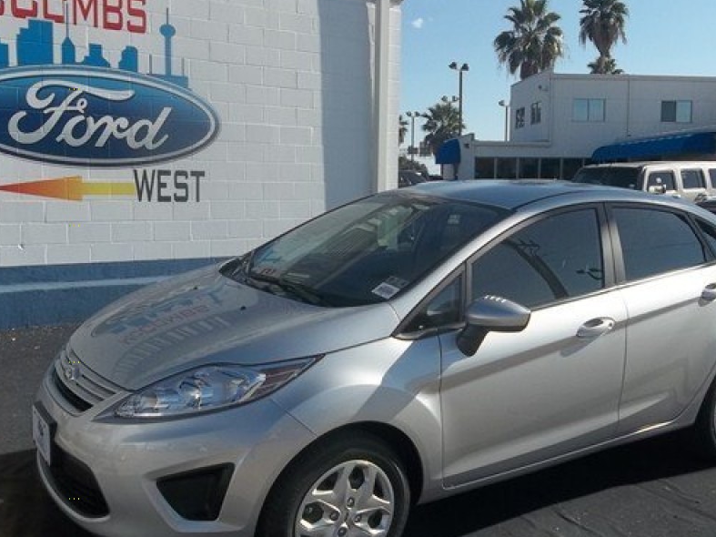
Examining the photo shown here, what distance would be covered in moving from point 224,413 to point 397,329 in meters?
0.78

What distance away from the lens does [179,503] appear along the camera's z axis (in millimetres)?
2741

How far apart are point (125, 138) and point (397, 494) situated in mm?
5304

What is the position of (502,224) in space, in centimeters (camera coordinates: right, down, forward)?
(67, -20, 356)

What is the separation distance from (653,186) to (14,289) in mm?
10327

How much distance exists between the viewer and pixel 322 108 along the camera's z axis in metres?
8.37

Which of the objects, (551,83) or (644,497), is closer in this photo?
(644,497)

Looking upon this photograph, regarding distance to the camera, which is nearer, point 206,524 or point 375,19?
point 206,524

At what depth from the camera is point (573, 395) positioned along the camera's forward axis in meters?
3.54

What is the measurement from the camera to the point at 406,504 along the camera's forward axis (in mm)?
3107

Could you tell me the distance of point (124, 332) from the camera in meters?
3.31

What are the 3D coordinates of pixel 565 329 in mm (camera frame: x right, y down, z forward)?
(942, 279, 3504)

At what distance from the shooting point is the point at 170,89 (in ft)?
24.6

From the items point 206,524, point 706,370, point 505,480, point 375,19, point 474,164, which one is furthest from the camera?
point 474,164

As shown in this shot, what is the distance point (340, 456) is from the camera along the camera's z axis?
288 centimetres

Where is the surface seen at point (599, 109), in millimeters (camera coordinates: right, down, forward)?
(11500, -7574, 36643)

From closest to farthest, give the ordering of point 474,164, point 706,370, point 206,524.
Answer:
point 206,524 → point 706,370 → point 474,164

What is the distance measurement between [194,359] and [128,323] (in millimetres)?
643

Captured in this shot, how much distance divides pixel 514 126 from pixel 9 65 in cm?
3858

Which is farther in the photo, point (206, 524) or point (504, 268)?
point (504, 268)

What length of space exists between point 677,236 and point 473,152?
32195mm

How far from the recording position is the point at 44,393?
332 centimetres

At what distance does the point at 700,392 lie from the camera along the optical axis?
412 cm
